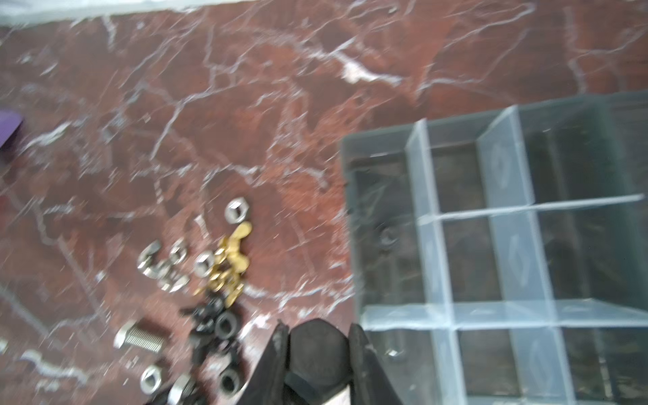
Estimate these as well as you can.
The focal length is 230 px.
[request] How distant is point <469, 103> from point <138, 196>, in mm?
[reply] 402 millimeters
[request] How distant is point <201, 169> from point <48, 279>, in mm?
[reply] 262 millimeters
[request] How distant is point <548, 381> from point <470, 88>, in mm?
[reply] 240 millimeters
[request] Where along the depth axis is point <548, 381>, counting from the camera, in mm?
[reply] 160 millimeters
[request] What's nearer the camera in this picture, point <470, 88> or point <138, 196>?
[reply] point <470, 88>
